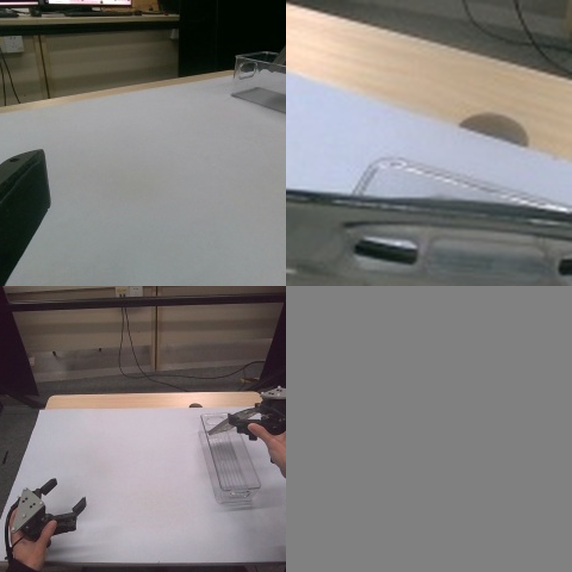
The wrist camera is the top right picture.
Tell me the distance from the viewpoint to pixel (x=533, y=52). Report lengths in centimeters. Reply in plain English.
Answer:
From where the picture was taken, pixel (x=533, y=52) is about 158.2 centimeters away.
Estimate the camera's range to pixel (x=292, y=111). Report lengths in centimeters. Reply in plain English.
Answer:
Looking through the camera, pixel (x=292, y=111) is about 38.1 centimeters away.
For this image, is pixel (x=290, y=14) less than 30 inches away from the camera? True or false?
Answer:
True
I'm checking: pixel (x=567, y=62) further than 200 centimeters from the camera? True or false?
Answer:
False
